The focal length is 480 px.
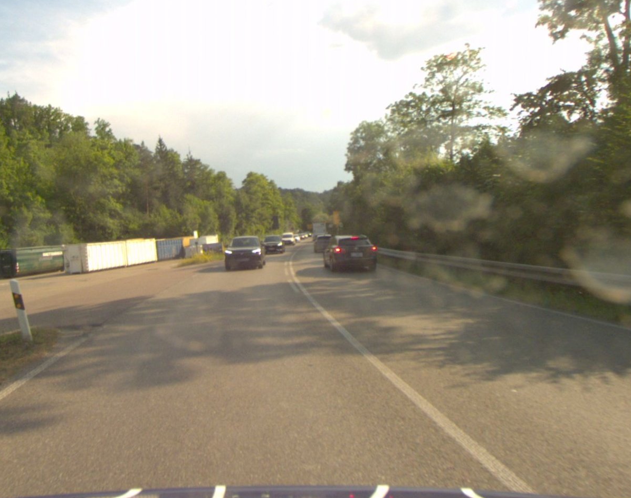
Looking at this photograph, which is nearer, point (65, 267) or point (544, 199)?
point (544, 199)

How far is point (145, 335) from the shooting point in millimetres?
8082

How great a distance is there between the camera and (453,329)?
8.80m

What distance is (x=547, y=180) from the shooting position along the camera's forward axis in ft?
45.3

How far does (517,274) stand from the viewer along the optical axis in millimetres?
12843

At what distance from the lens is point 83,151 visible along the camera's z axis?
59.5 meters

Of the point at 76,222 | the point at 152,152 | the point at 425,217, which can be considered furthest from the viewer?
the point at 152,152

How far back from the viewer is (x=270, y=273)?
68.9 ft

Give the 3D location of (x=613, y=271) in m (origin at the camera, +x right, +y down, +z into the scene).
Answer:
(6.01, 0.47, 11.60)

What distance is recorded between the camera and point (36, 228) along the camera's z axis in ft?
185

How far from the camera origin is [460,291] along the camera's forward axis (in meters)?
13.9

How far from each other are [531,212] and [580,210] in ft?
5.86

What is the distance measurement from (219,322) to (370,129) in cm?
5044

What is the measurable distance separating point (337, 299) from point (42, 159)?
7687cm

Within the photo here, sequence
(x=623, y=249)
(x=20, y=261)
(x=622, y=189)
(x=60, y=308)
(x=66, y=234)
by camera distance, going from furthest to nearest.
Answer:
(x=66, y=234) > (x=20, y=261) > (x=60, y=308) > (x=622, y=189) > (x=623, y=249)

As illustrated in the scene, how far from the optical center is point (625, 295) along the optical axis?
9360mm

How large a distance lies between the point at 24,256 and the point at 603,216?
40.8 metres

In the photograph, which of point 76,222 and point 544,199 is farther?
point 76,222

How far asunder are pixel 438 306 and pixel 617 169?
4.88 metres

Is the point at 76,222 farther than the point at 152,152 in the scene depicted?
No

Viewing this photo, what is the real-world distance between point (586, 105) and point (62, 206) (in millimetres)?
57915

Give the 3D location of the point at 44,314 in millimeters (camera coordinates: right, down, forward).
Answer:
(-8086, 1952, 12901)

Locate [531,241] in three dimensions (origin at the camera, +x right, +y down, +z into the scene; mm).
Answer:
(5661, -206, 14699)
